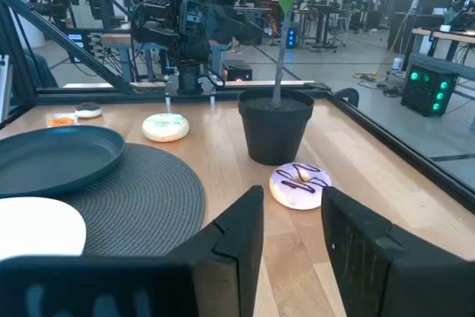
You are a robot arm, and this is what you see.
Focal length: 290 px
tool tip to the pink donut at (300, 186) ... 25 centimeters
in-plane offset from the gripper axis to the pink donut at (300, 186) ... right: 3 centimeters, down: 10 centimeters
